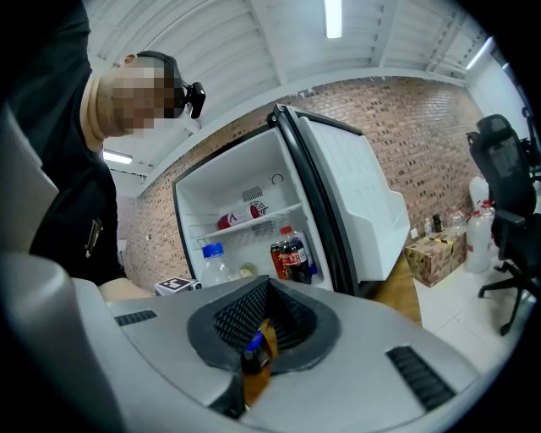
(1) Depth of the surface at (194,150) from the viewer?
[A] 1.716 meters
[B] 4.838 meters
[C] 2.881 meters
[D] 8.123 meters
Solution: A
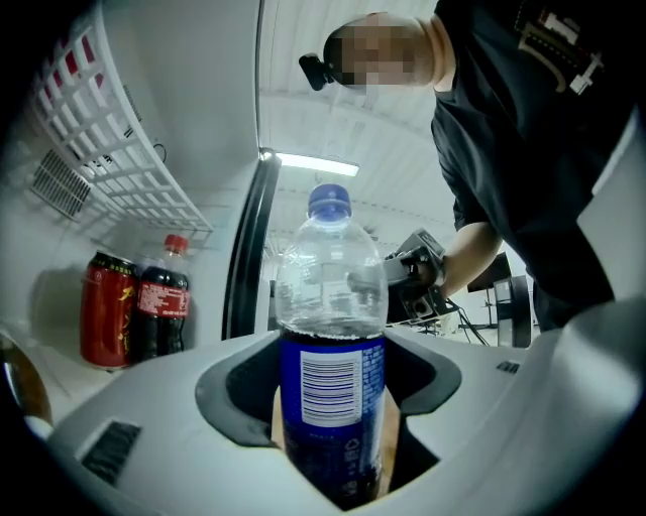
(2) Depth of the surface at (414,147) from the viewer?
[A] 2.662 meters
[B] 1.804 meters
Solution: B
